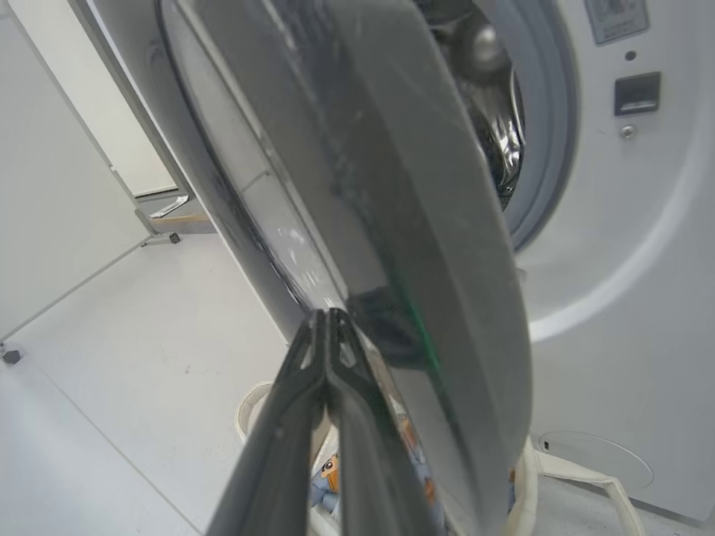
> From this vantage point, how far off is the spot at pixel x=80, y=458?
83.3cm
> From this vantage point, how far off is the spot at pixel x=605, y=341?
31.0cm
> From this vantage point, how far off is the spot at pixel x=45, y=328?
164.5cm
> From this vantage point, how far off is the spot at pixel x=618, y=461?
38.4cm
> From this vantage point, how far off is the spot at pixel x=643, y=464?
36.7cm
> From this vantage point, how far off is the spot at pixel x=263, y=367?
92.7cm
